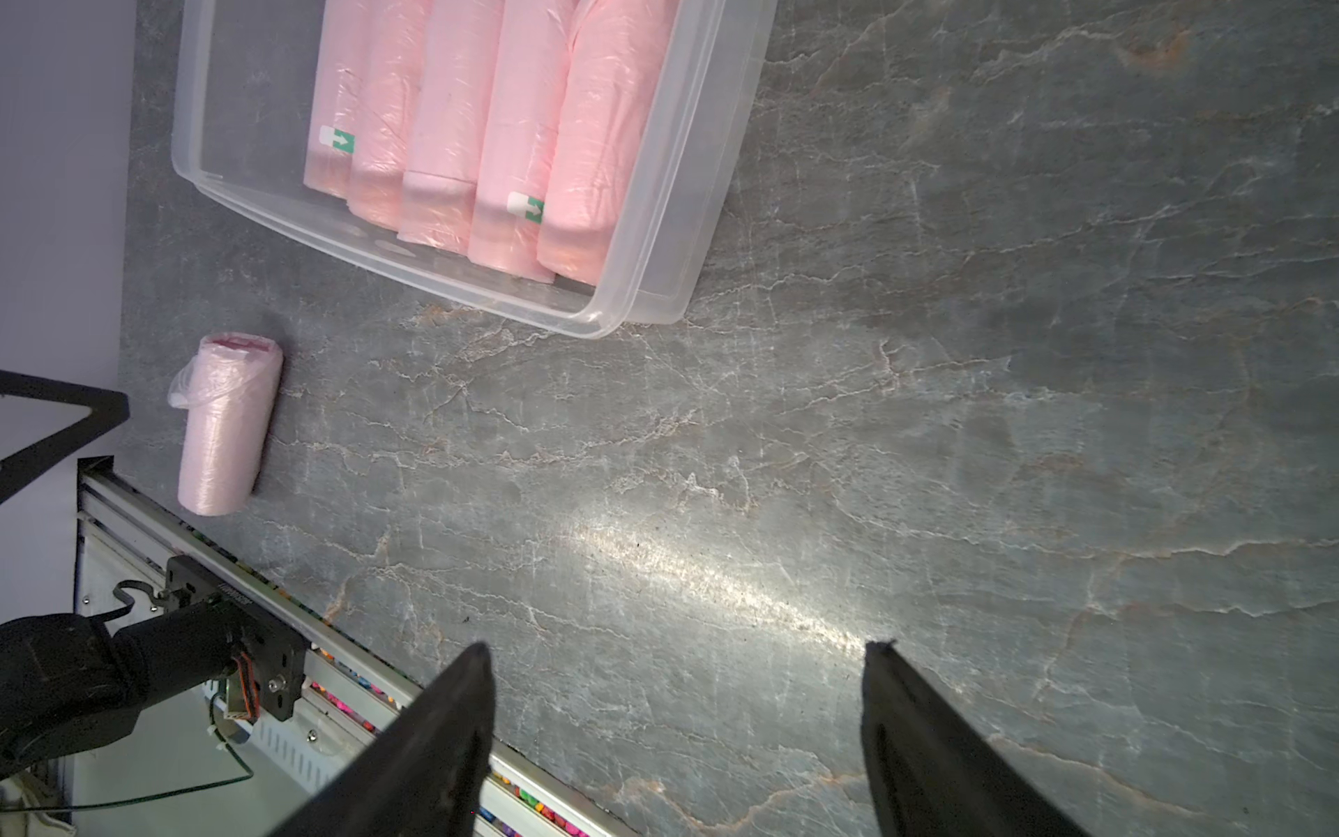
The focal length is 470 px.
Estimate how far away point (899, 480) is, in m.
0.21
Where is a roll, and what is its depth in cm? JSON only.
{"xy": [225, 385], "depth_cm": 34.3}
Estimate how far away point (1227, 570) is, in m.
0.17
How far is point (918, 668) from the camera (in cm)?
21.1
